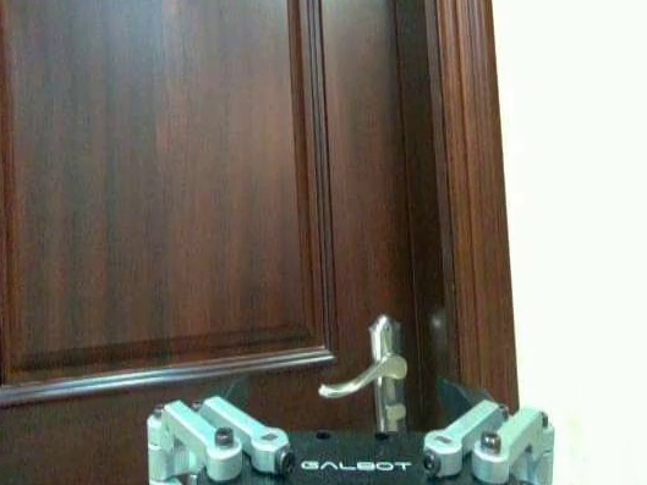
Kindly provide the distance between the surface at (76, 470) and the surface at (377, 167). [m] roughly 0.483 m
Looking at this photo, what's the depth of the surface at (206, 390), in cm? roughly 50.8 cm
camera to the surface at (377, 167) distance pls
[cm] roughly 56.2 cm
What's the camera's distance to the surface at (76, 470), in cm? roughly 47.9 cm
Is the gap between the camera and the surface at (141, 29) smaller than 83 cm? yep
